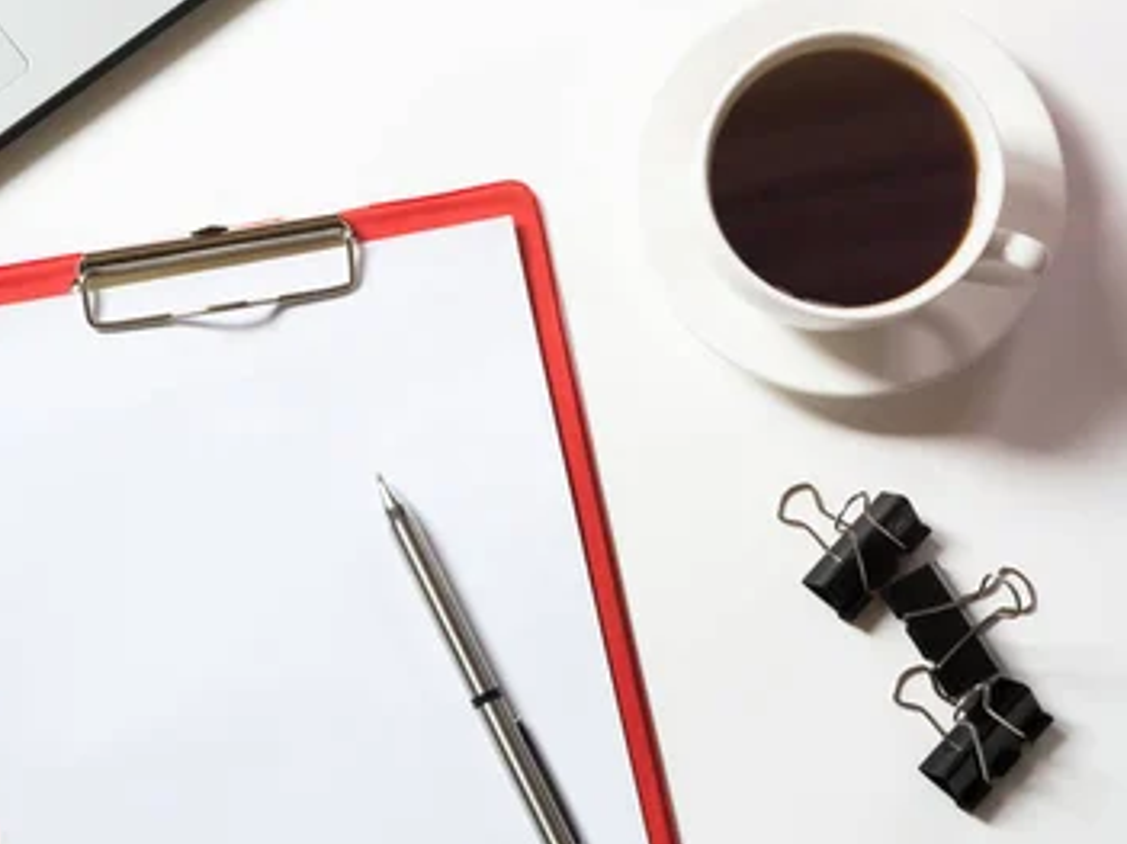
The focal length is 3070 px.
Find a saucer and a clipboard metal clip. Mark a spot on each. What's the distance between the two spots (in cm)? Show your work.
Saucer: at (858, 348), depth ≈ 100.3 cm
Clipboard metal clip: at (216, 258), depth ≈ 103.6 cm
Offset in the image plane ≈ 21.2 cm
Depth offset = 103.6 - 100.3 = 3.3 cm
Distance = √(offset in the image plane² + depth offset²) = √(21.2² + 3.3²) = 21.5 cm
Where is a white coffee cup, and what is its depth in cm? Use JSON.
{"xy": [974, 242], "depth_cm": 94.8}
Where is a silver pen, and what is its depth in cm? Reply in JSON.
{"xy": [489, 694], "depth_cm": 100.5}
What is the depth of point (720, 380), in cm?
103.2
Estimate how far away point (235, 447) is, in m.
1.030
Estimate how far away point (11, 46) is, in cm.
103.8
